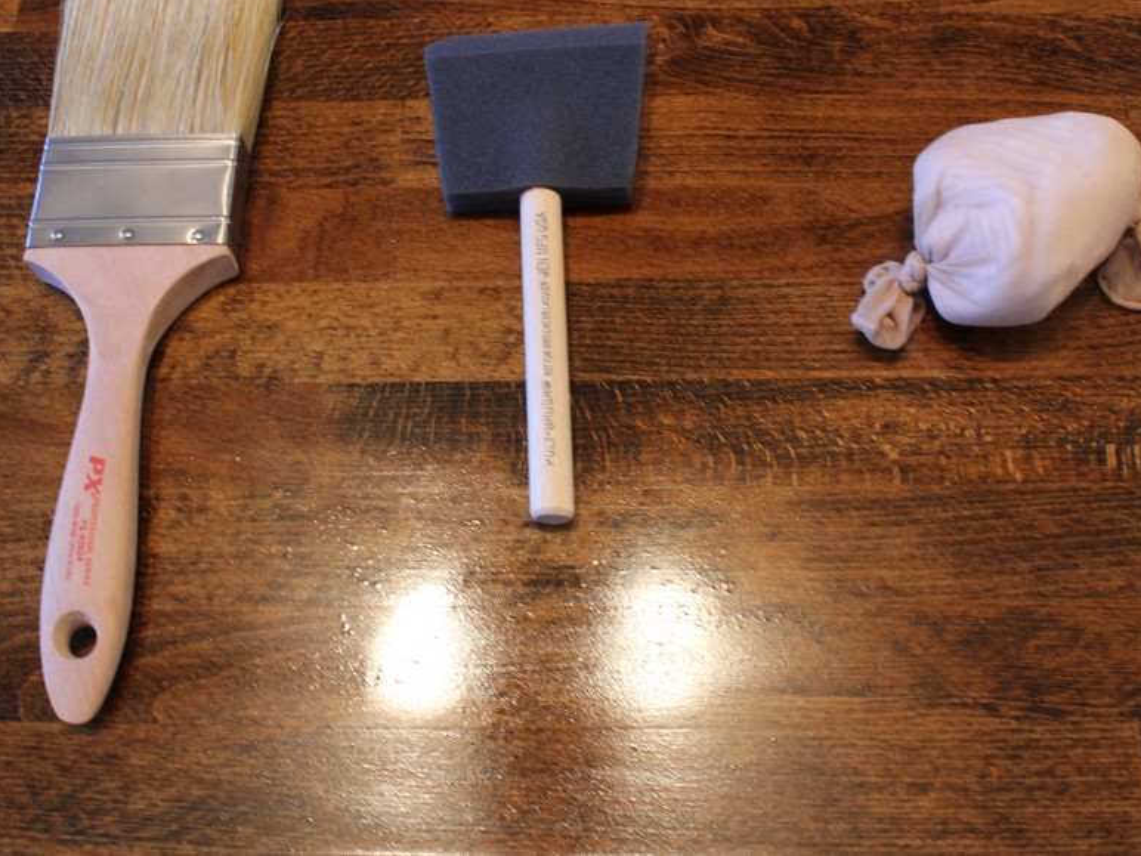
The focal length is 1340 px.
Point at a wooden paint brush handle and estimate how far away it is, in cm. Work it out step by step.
Location: (107, 454)
Edge pixels: (70, 722), (138, 249)
Span in the image = √((138 - 70)² + (722 - 249)²) = 478 px
Actual span ≈ 15.7 cm
Distance from the camera = focal length × actual span / span in the image = 1340 × 15.7 / 478 = 44.0 cm
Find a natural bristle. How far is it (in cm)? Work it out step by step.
Location: (166, 49)
Edge pixels: (56, 80), (277, 19)
Span in the image = √((277 - 56)² + (80 - 19)²) = 229 px
Actual span ≈ 8.6 cm
Distance from the camera = focal length × actual span / span in the image = 1340 × 8.6 / 229 = 50.3 cm
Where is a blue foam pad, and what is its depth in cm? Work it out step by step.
Location: (538, 114)
Edge pixels: (433, 135), (642, 93)
Span in the image = √((642 - 433)² + (135 - 93)²) = 213 px
Actual span ≈ 7.8 cm
Distance from the camera = focal length × actual span / span in the image = 1340 × 7.8 / 213 = 49.1 cm
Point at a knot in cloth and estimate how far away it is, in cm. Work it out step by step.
Location: (891, 302)
Edge pixels: (875, 345), (912, 250)
Span in the image = √((912 - 875)² + (345 - 250)²) = 102 px
Actual span ≈ 3.5 cm
Distance from the camera = focal length × actual span / span in the image = 1340 × 3.5 / 102 = 46.0 cm
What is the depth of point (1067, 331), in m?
0.472
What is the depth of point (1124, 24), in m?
0.526
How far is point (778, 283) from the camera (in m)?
0.484
